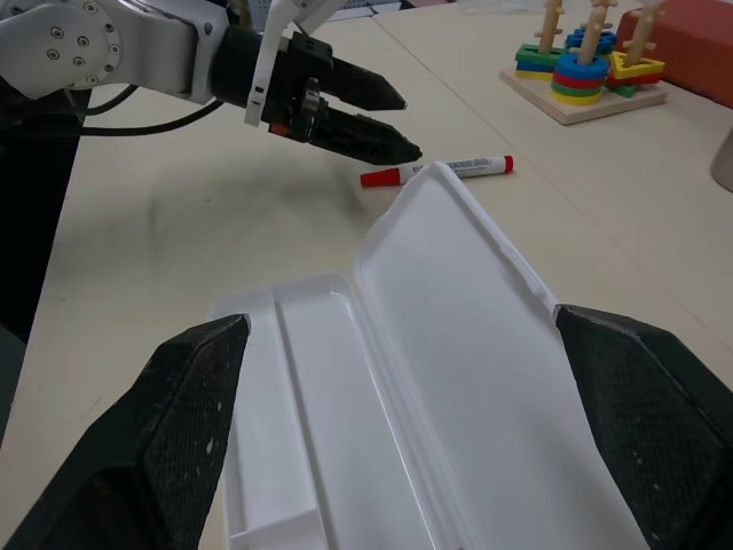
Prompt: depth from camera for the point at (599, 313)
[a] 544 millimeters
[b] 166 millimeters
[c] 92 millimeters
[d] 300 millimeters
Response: c

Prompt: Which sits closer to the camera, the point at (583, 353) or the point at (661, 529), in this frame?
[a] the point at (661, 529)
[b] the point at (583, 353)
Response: a

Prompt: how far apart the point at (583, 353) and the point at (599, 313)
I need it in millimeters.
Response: 9 millimeters

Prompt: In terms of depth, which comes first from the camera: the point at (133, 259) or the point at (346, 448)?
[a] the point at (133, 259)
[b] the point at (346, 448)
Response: b

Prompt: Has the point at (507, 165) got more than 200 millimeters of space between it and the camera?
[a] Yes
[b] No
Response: a

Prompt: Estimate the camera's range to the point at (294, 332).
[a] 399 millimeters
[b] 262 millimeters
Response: b

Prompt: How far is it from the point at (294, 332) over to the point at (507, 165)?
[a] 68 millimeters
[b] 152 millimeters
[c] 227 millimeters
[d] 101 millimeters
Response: c

